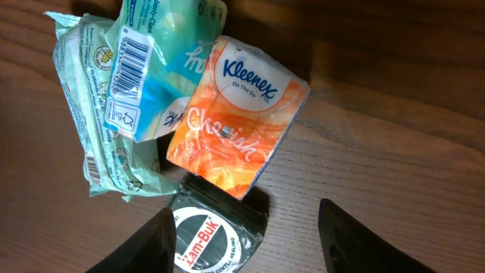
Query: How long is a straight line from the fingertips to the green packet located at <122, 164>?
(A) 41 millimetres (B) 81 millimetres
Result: (B) 81 millimetres
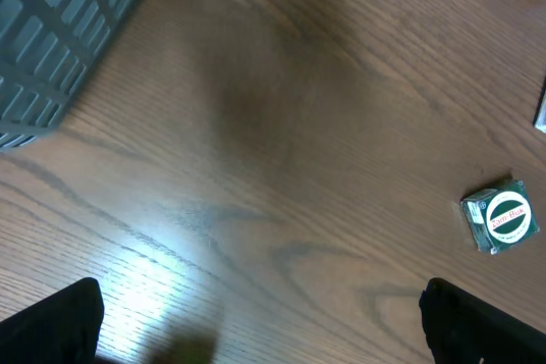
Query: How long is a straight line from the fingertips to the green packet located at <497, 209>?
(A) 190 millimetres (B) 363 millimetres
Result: (B) 363 millimetres
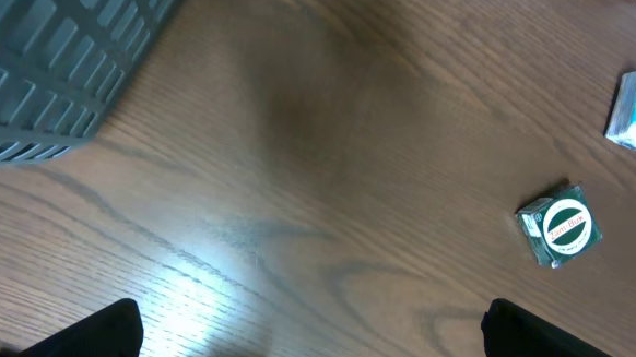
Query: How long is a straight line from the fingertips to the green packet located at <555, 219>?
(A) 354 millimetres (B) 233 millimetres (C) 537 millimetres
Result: (A) 354 millimetres
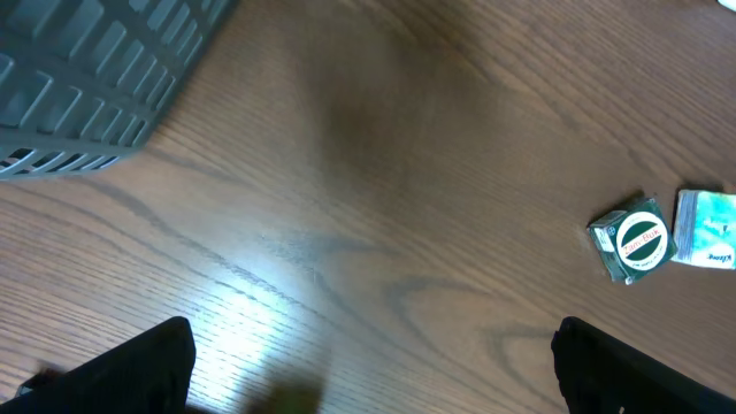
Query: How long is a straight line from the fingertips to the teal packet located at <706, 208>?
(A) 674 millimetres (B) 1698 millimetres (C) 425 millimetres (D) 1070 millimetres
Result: (C) 425 millimetres
